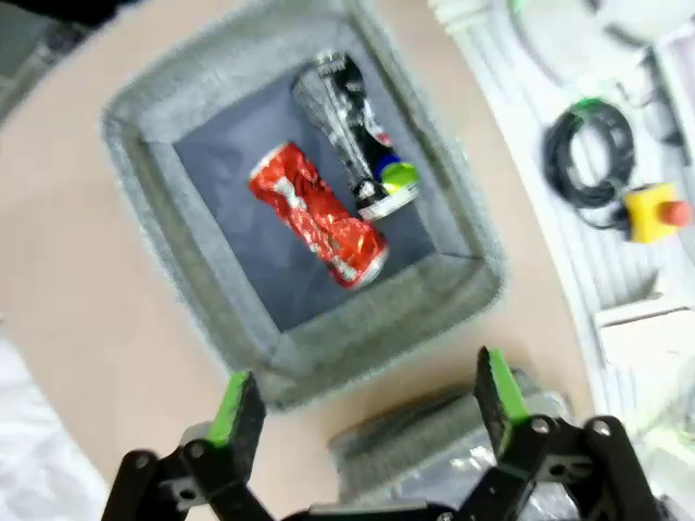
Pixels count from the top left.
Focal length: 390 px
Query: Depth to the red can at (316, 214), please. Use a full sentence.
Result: The camera is separated from the red can at (316, 214) by 299 mm.
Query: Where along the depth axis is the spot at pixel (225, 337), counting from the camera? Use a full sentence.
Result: The camera is separated from the spot at pixel (225, 337) by 301 mm.
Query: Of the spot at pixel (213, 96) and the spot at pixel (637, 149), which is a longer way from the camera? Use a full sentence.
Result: Ranking the spot at pixel (213, 96) and the spot at pixel (637, 149) by depth, the farther comes out as the spot at pixel (637, 149).
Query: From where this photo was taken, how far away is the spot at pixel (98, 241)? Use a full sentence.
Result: The range from the camera to the spot at pixel (98, 241) is 341 mm.
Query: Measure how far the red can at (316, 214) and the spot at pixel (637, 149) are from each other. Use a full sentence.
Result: Measured point to point, the red can at (316, 214) and the spot at pixel (637, 149) are 501 mm apart.
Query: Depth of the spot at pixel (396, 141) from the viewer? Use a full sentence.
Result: The distance from the camera to the spot at pixel (396, 141) is 320 mm.
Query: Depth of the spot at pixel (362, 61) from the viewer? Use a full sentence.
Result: From the lens, the spot at pixel (362, 61) is about 305 mm away.
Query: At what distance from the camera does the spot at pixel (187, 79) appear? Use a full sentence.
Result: The camera is separated from the spot at pixel (187, 79) by 291 mm.
